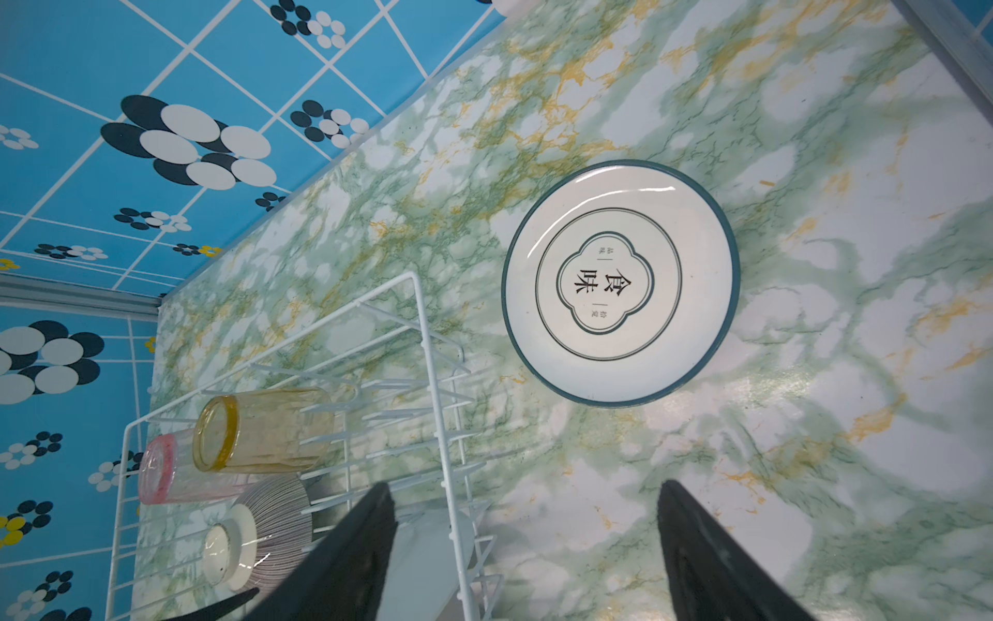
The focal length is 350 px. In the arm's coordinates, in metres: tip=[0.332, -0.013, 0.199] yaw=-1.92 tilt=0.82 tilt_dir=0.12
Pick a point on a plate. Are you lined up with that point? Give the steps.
Plate: at (622, 272)
Spot straight below the gripper: (630, 432)
Offset right in the picture ≈ 0.004 m
Offset up in the picture ≈ 0.113 m
Picture right, in the arm's axes = (cos(yaw), sin(yaw)) = (cos(-1.92), sin(-1.92)) = (-0.342, -0.940)
Picture up, in the arm's axes = (-sin(yaw), cos(yaw)) = (0.940, -0.342)
Move = offset right × picture right + offset up × picture up = 0.004 × (-0.342, -0.940) + 0.113 × (0.940, -0.342) = (0.105, -0.042) m
New position = tip + move = (0.332, -0.013) + (0.105, -0.042) = (0.437, -0.055) m
Length of the move = √(0.105² + (-0.042)²) = 0.113 m
Lined up (within 0.02 m)? 0.113 ≥ 0.02, so no
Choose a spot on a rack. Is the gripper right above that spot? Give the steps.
Rack: at (398, 415)
Spot straight below the gripper: (630, 432)
Offset right in the picture ≈ -0.238 m
Offset up in the picture ≈ 0.006 m
Picture right, in the arm's axes = (cos(yaw), sin(yaw)) = (cos(-1.92), sin(-1.92)) = (-0.342, -0.940)
Picture up, in the arm's axes = (-sin(yaw), cos(yaw)) = (0.940, -0.342)
Move = offset right × picture right + offset up × picture up = -0.238 × (-0.342, -0.940) + 0.006 × (0.940, -0.342) = (0.087, 0.222) m
New position = tip + move = (0.332, -0.013) + (0.087, 0.222) = (0.419, 0.209) m
Length of the move = √(0.087² + 0.222²) = 0.238 m
Lined up (within 0.02 m)? 0.238 ≥ 0.02, so no
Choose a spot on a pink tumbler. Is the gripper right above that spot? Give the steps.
Pink tumbler: at (170, 479)
Spot straight below the gripper: (630, 432)
Offset right in the picture ≈ -0.435 m
Offset up in the picture ≈ -0.050 m
Picture right, in the arm's axes = (cos(yaw), sin(yaw)) = (cos(-1.92), sin(-1.92)) = (-0.342, -0.940)
Picture up, in the arm's axes = (-sin(yaw), cos(yaw)) = (0.940, -0.342)
Move = offset right × picture right + offset up × picture up = -0.435 × (-0.342, -0.940) + (-0.050) × (0.940, -0.342) = (0.102, 0.426) m
New position = tip + move = (0.332, -0.013) + (0.102, 0.426) = (0.434, 0.413) m
Length of the move = √(0.102² + 0.426²) = 0.438 m
Lined up (within 0.02 m)? 0.438 ≥ 0.02, so no
